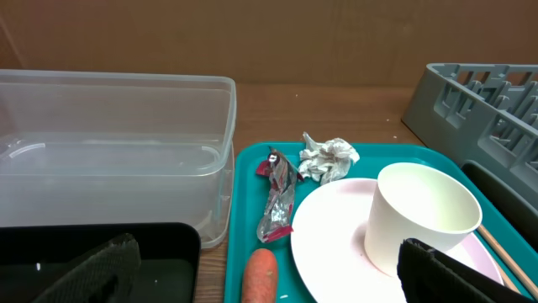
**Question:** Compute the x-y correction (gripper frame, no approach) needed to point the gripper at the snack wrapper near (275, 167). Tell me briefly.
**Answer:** You'd move 0.6 centimeters to the right and 7.4 centimeters down.

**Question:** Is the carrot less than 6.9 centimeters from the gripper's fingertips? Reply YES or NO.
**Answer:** NO

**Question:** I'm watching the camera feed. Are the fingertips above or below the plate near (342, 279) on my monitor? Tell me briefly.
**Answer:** In the shot, the fingertips are above the plate near (342, 279).

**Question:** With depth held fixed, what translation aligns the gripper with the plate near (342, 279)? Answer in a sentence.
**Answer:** The end effector points straight at the plate near (342, 279) after shifting 6.7 centimeters to the right and 14.0 centimeters down.

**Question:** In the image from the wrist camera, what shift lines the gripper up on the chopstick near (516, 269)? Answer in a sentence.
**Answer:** Depth aside, aligning with the chopstick near (516, 269) needs a move of 24.0 centimeters to the right and 14.5 centimeters down.

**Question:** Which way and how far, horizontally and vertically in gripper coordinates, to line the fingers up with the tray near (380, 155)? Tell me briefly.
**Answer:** Move 16.4 centimeters to the right and 11.0 centimeters down.

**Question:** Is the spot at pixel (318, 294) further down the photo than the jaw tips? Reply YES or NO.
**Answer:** YES.

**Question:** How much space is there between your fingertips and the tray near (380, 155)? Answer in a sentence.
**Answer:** Distance from the claw tips to the tray near (380, 155) is estimated at 35.4 centimeters.

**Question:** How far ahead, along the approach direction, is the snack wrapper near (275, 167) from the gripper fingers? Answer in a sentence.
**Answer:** The approach-axis offset between the TCP and the snack wrapper near (275, 167) is 19.0 centimeters.

